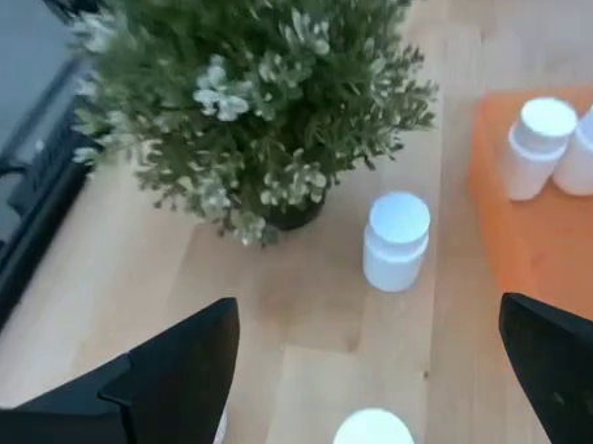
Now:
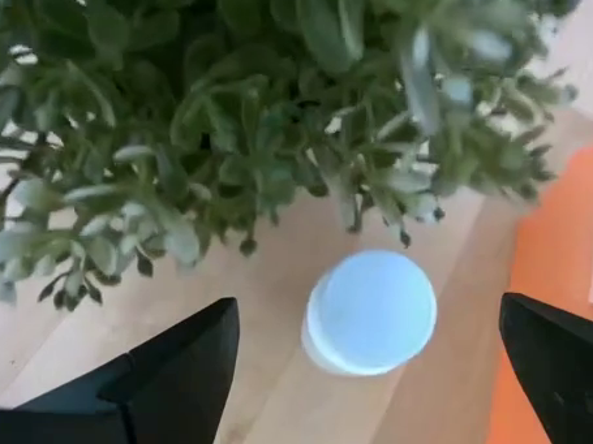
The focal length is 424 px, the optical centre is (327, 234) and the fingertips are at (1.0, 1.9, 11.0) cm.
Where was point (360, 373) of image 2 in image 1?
[404, 260]
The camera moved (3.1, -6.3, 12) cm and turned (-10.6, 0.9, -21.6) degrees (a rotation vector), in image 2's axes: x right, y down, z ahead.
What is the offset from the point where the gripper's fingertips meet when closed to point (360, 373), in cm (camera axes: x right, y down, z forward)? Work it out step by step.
Same point in image 1: (404, 260)
Lens distortion: small
With the camera's turn undone = (404, 260) rotated by (10.6, -0.9, 21.6) degrees = (397, 208)
Shift in y = 208 - 373 = -165 px
Pixels from centre = 208 - 234 = -26 px
Depth = (focal length * move down - pixels from centre * move ahead) / shift = (424 * (-6.3) - (-26) * 12) / (-165) = (-2671.2 - (-312)) / (-165) = -2359.2 / (-165) = 14.3 cm
Right of the camera = (x - centre x) * depth / focal length = (360 - 327) * 14.3 / 424 = 1.1 cm
Down from the camera = (y - centre y) * depth / focal length = (373 - 234) * 14.3 / 424 = 4.7 cm
Offset = (right, down, depth) - fingertips = (1.1, 4.7, 14.3) - (1.0, 1.9, 11.0) = (0.1, 2.8, 3.3) cm
Would closing now pinch that exact spot? no
